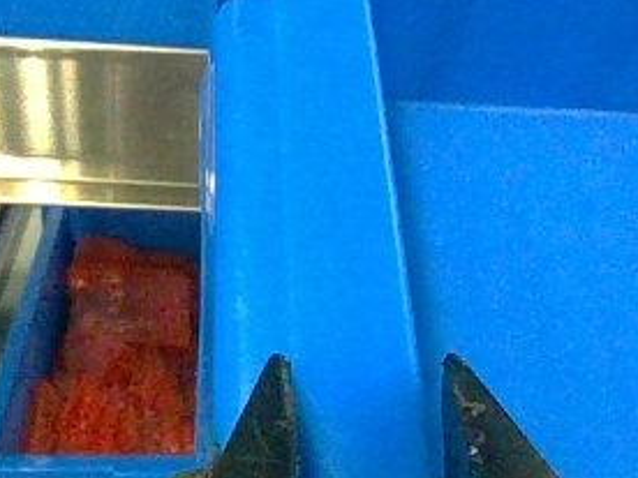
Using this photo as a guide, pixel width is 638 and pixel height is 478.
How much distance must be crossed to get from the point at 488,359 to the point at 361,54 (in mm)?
178

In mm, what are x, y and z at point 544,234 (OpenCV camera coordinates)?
(74, -2, 311)

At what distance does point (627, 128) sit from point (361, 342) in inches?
10.57

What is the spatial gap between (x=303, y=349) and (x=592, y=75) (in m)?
0.259

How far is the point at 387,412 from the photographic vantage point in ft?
0.311

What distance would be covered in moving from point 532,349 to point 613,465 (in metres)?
0.040

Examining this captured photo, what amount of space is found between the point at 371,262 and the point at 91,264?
3.038 ft

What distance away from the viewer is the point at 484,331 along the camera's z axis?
0.291 meters

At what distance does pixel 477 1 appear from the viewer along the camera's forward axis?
289 mm

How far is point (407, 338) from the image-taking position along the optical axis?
100mm

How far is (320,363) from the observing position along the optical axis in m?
0.098

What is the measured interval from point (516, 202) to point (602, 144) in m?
0.045

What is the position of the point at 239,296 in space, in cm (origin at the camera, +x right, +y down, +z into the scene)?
(-1.0, 0.7, 11.5)

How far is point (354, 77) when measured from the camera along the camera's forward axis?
0.403 ft

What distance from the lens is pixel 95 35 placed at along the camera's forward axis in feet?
1.664

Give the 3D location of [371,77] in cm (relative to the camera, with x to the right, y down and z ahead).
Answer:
(0.7, -2.1, 12.3)

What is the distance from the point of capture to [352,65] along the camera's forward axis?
12.4cm

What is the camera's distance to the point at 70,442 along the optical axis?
899mm
